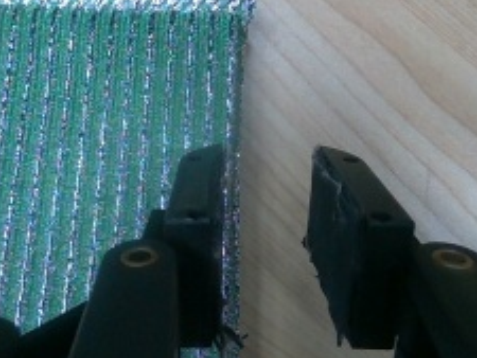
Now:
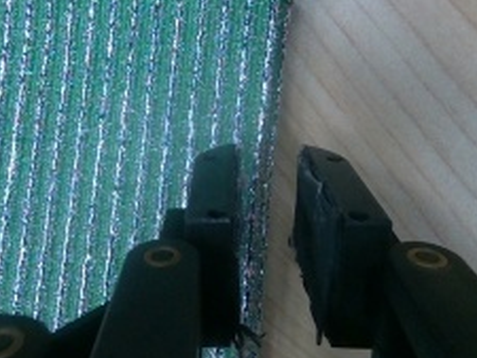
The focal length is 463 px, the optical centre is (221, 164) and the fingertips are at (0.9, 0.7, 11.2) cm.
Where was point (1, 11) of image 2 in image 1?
out of view
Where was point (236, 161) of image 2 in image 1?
[219, 162]
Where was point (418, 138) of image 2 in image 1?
[361, 147]
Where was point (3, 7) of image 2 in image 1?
out of view
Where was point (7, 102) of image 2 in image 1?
out of view
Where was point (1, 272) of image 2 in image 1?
out of view
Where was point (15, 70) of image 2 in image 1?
out of view
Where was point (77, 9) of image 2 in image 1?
[57, 43]
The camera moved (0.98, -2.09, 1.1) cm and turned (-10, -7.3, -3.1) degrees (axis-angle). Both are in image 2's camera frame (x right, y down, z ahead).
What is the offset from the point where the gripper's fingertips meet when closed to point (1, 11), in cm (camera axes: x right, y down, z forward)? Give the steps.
Same point in image 1: out of view, so can't triangulate
Depth by eye ≈ 13.9 cm
Right of the camera = (x − centre x) × depth / focal length = (1 − 221) × 13.9 / 463 = -6.6 cm
Down from the camera = (y − centre y) × depth / focal length = (11 − 164) × 13.9 / 463 = -4.6 cm
From the fingertips = (right, down, depth) − fingertips = (-6.6, -4.6, 13.9) − (0.9, 0.7, 11.2) = (-7.5, -5.3, 2.7) cm
Between the fingers? no
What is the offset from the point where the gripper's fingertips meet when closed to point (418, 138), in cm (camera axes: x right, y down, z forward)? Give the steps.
Same point in image 1: (361, 147)
Lens distortion: small
With the camera's turn undone = (361, 147) rotated by (10, 7.3, 3.1) degrees = (435, 72)
Disparity in y = 72 − 138 = -66 px
Pixels from centre = 72 − 164 = -92 px
Depth = (focal length × move down − pixels from centre × move ahead) / disparity = (463 × (-2.09) − (-92) × 1.1) / (-66) = (-967.67 − (-101.2)) / (-66) = -866.47 / (-66) = 13.1 cm
Right of the camera = (x − centre x) × depth / focal length = (418 − 221) × 13.1 / 463 = 5.6 cm
Down from the camera = (y − centre y) × depth / focal length = (138 − 164) × 13.1 / 463 = -0.7 cm
From the fingertips = (right, down, depth) − fingertips = (5.6, -0.7, 13.1) − (0.9, 0.7, 11.2) = (4.7, -1.4, 1.9) cm
Between the fingers? no
